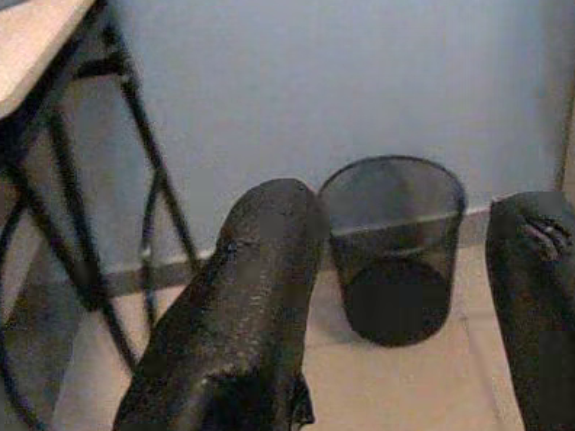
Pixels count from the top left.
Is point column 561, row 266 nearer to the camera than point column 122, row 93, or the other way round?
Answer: point column 561, row 266
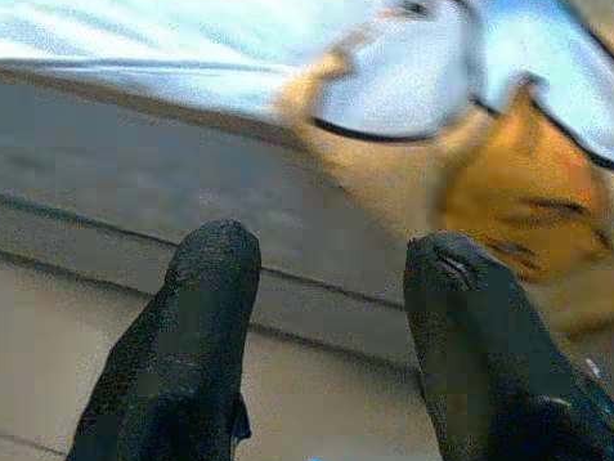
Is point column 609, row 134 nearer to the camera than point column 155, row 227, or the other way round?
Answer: point column 609, row 134
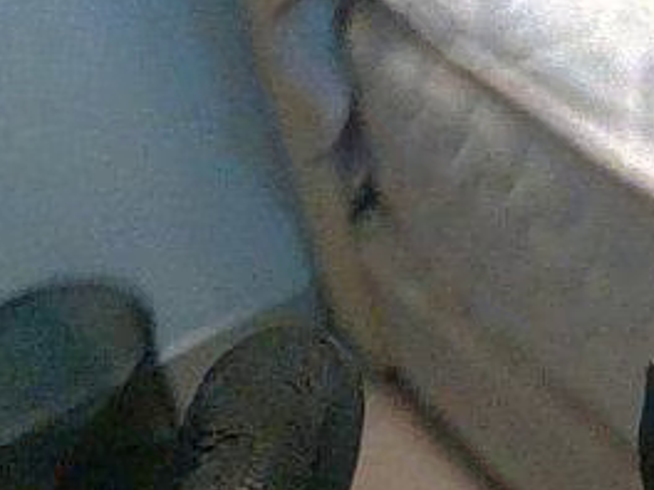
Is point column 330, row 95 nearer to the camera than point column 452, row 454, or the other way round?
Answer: point column 330, row 95
